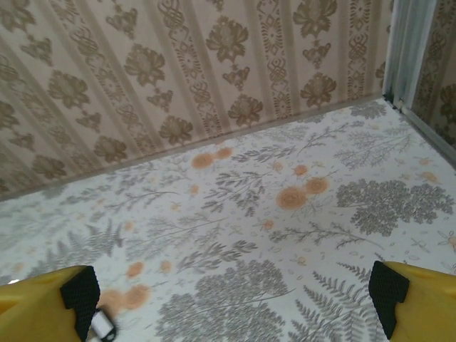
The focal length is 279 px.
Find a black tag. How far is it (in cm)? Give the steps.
Location: (103, 326)
Edges: (93, 331), (114, 320)
Size in the image = √((114 − 93)² + (331 − 320)²) = 24 px
Physical size ≈ 2.7 cm
Depth = focal length × physical size / size in the image = 279 × 2.7 / 24 = 31.4 cm
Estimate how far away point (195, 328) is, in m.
0.30
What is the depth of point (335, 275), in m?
0.31
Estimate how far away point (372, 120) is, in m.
0.46
